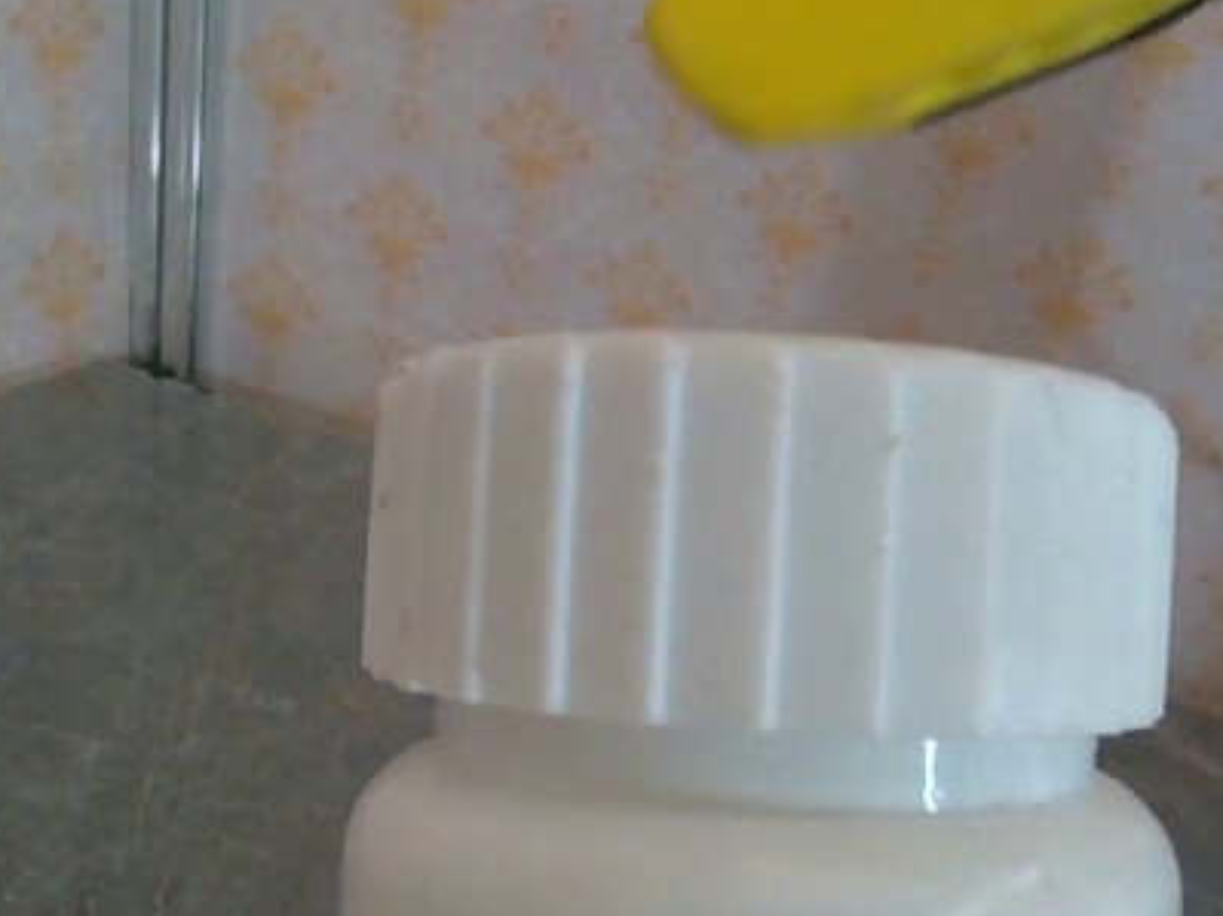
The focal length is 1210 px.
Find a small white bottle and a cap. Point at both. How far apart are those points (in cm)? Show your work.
Small white bottle: pixel (758, 911), depth ~ 5.2 cm
Cap: pixel (642, 528), depth ~ 5.1 cm
Difference in the image plane ~ 1.7 cm
Depth difference = 5.2 - 5.1 = 0.1 cm
Total distance = sqrt(difference in the image plane**2 + depth difference**2) = sqrt(1.7**2 + 0.1**2) = 1.7 cm
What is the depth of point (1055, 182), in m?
0.57
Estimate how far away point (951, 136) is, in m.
0.57
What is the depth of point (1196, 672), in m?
0.65
